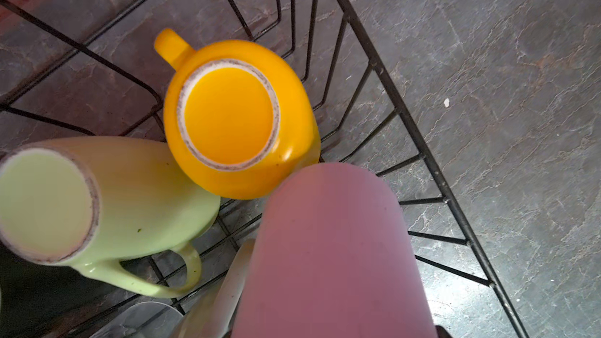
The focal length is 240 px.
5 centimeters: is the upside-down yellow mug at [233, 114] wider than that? Yes
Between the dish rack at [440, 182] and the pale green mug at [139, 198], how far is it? 16.9 centimeters
